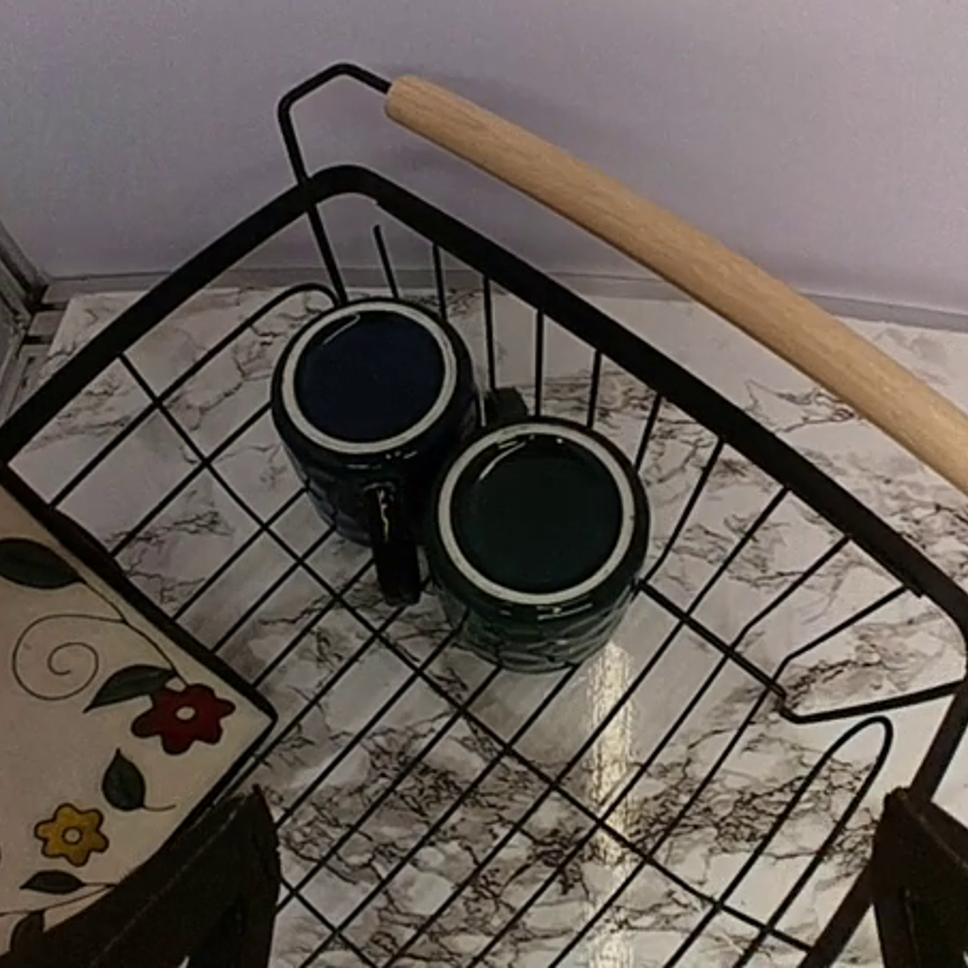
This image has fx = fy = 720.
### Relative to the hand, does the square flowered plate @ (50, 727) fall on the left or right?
Left

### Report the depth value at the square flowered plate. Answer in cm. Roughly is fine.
22 centimetres

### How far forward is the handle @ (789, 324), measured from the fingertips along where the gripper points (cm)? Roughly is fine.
13 centimetres

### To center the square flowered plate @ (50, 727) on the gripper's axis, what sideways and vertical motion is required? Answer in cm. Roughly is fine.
20 centimetres left / 10 centimetres down

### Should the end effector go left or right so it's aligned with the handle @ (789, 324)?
Right

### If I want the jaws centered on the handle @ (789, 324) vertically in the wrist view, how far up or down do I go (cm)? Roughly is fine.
4 centimetres up

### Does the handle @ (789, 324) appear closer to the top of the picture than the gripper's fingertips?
Yes

